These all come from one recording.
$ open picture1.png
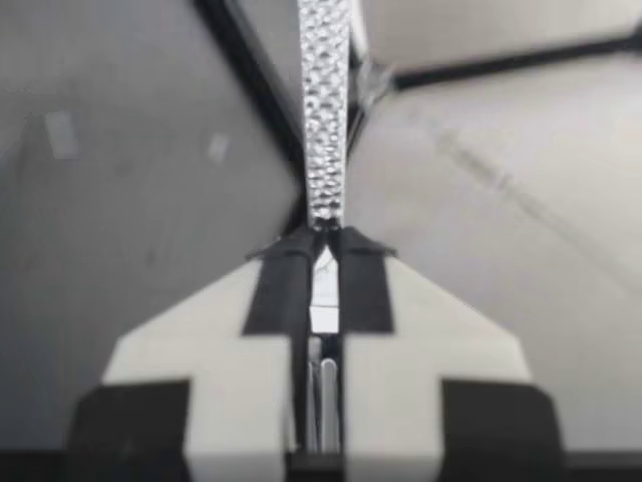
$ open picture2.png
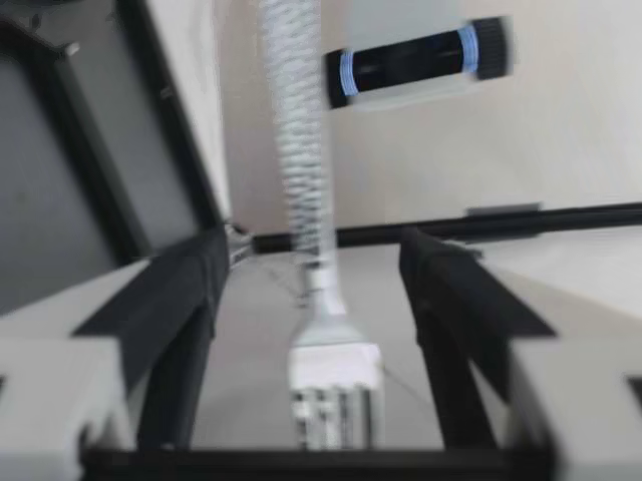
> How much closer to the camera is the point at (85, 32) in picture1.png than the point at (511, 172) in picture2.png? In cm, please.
32.9 cm
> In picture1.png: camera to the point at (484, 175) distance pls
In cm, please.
approx. 65.7 cm
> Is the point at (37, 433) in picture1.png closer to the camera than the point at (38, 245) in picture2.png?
yes
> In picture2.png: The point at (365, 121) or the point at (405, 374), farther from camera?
the point at (365, 121)
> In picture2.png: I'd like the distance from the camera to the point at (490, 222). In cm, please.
approx. 76.3 cm
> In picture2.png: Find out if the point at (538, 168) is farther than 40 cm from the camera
yes
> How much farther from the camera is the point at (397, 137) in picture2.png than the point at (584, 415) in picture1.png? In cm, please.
31.8 cm
